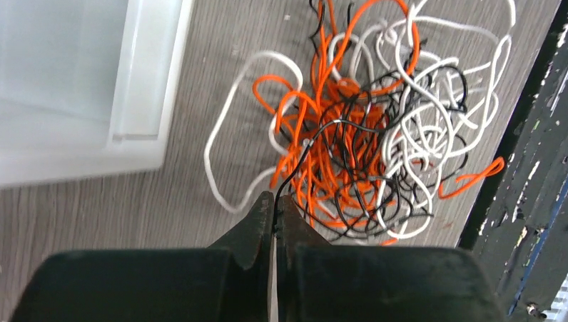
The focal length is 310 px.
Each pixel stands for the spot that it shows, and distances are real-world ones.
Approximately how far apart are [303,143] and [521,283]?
235mm

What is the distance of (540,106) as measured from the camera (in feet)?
0.725

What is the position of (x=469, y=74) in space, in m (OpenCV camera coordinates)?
(0.122, -0.057, 0.203)

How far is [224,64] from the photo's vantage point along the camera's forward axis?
16.8cm

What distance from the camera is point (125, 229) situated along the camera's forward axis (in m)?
0.178

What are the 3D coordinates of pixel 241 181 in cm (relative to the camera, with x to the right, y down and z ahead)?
(-2.6, 1.3, 18.7)

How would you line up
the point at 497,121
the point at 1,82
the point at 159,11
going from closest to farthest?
the point at 159,11 < the point at 1,82 < the point at 497,121

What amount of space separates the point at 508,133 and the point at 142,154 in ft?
0.795

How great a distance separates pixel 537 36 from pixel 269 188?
0.206m

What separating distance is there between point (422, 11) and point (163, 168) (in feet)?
0.588

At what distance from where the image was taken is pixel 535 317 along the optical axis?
269mm

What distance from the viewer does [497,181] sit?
232mm

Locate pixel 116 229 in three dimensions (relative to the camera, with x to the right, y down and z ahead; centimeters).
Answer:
(-9.8, 4.0, 17.7)

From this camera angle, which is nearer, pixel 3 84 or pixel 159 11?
pixel 159 11

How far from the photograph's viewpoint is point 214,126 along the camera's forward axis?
6.84 inches

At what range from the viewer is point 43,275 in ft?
0.107

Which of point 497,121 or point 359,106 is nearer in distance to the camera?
point 359,106

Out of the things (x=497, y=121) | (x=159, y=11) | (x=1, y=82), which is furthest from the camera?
(x=497, y=121)

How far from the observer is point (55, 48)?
14.7cm

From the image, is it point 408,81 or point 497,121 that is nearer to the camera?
point 408,81

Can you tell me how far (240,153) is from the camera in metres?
0.182

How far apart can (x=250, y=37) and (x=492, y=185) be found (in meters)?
0.204
